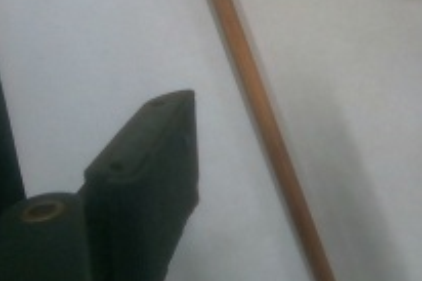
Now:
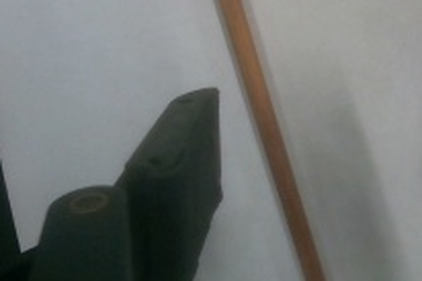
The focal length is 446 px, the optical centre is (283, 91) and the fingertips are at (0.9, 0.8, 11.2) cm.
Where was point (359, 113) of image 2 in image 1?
[359, 128]
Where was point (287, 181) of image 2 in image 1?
[295, 193]
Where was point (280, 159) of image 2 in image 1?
[287, 171]
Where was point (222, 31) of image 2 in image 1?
[227, 59]
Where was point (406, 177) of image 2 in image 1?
[406, 184]
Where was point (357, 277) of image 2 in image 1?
out of view
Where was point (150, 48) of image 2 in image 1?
[161, 76]
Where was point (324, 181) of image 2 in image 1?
[330, 191]
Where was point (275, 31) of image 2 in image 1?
[276, 57]
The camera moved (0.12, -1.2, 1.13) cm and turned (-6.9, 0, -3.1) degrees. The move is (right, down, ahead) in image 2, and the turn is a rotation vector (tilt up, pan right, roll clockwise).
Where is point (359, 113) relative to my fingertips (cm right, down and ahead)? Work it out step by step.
In image 1: (359, 128)
Lens distortion: small
Without the rotation = (359, 128) rotated by (6.9, 0, 3.1) degrees = (358, 78)
Disparity in y = 78 - 113 = -35 px
Pixels from centre = 78 - 91 = -13 px
Depth = (focal length * move down - pixels from centre * move ahead) / disparity = (446 * (-1.2) - (-13) * 1.13) / (-35) = (-535.2 - (-14.69)) / (-35) = -520.51 / (-35) = 14.9 cm
Right of the camera = (x - centre x) * depth / focal length = (359 - 283) * 14.9 / 446 = 2.5 cm
Down from the camera = (y - centre y) * depth / focal length = (113 - 91) * 14.9 / 446 = 0.7 cm
From the fingertips = (right, down, depth) - fingertips = (2.5, 0.7, 14.9) - (0.9, 0.8, 11.2) = (1.6, -0.1, 3.7) cm
Between the fingers? no
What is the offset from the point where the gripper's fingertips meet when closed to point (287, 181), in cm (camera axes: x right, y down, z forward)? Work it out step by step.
In image 1: (295, 193)
Lens distortion: small
Without the rotation = (295, 193) rotated by (6.9, 0, 3.1) degrees = (291, 138)
Disparity in y = 138 - 181 = -43 px
Pixels from centre = 138 - 91 = 47 px
Depth = (focal length * move down - pixels from centre * move ahead) / disparity = (446 * (-1.2) - 47 * 1.13) / (-43) = (-535.2 - 53.11) / (-43) = -588.31 / (-43) = 13.7 cm
Right of the camera = (x - centre x) * depth / focal length = (287 - 283) * 13.7 / 446 = 0.1 cm
Down from the camera = (y - centre y) * depth / focal length = (181 - 91) * 13.7 / 446 = 2.8 cm
From the fingertips = (right, down, depth) - fingertips = (0.1, 2.8, 13.7) - (0.9, 0.8, 11.2) = (-0.8, 2.0, 2.5) cm
Between the fingers? no
